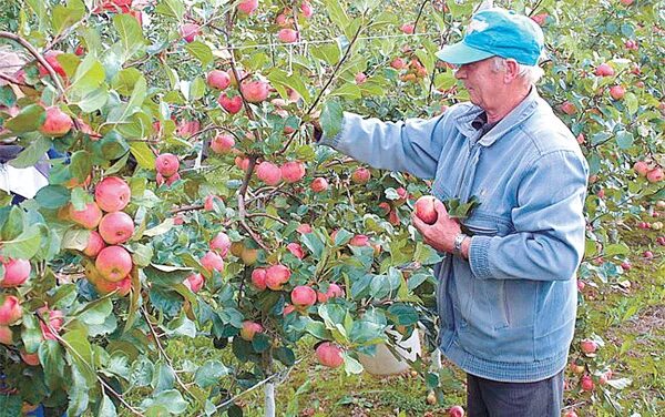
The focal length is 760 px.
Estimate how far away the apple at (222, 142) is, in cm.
191.8
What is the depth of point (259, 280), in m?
1.772
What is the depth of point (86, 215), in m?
1.070
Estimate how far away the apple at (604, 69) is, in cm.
258.4
